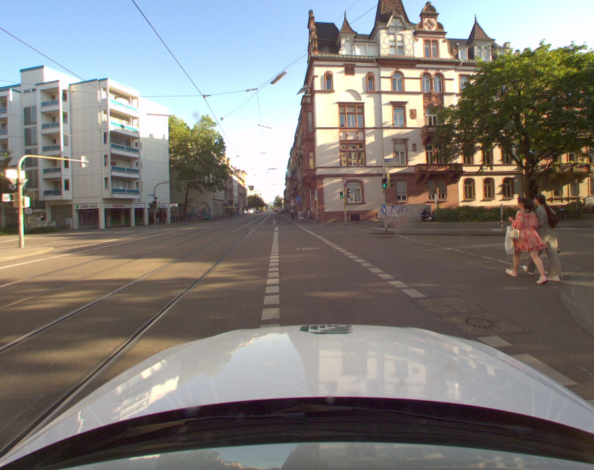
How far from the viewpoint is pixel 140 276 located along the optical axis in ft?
27.0

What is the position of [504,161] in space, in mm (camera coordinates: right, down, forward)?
(25201, -8671, 35791)

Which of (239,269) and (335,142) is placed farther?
(335,142)

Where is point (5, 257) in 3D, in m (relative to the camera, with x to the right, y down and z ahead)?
(-11.33, 0.81, 13.51)

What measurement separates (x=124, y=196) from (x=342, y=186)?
28.5 meters

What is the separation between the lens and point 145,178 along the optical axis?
47292 mm

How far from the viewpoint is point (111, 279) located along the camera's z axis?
800 centimetres

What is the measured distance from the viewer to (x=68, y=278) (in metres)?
8.52

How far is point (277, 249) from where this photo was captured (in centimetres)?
1201

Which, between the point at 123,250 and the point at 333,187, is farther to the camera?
the point at 333,187

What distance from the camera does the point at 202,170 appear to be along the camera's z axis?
66.1 meters

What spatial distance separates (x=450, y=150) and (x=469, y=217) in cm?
604

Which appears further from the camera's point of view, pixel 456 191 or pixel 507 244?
pixel 456 191

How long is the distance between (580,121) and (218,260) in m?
22.8

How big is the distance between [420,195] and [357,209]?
7189 millimetres

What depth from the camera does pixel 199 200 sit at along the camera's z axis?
218 ft

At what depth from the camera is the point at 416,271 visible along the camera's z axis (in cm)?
717

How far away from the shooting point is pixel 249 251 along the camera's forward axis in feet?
39.0

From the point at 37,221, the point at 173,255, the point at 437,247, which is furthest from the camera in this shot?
the point at 37,221

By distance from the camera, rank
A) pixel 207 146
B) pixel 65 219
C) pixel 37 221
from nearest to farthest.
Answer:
pixel 37 221
pixel 65 219
pixel 207 146

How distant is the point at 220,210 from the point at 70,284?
70869 millimetres

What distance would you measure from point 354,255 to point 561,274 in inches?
203

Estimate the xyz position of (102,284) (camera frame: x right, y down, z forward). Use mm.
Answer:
(-4198, 1038, 7398)
